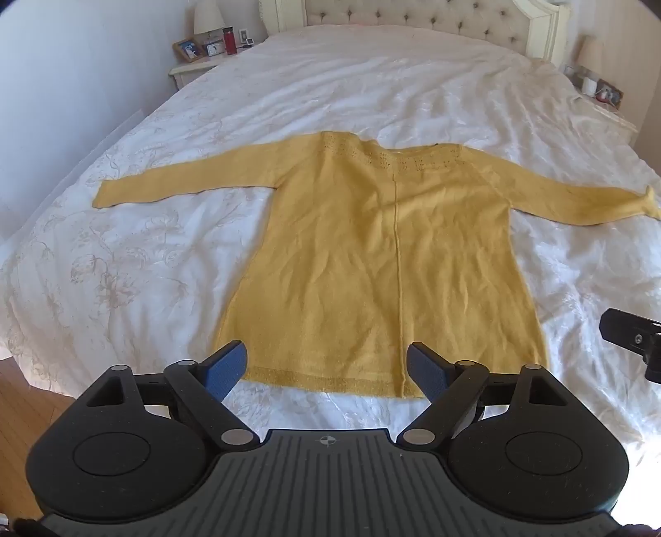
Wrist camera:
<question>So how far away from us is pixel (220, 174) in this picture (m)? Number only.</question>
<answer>0.506</answer>
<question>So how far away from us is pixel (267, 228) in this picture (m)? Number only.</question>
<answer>0.433</answer>
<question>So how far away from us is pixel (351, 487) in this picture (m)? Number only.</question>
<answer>0.047</answer>
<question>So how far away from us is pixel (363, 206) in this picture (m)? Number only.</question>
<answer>0.447</answer>
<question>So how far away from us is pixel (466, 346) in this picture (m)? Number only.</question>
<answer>0.317</answer>
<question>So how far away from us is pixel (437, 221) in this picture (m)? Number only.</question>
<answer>0.427</answer>
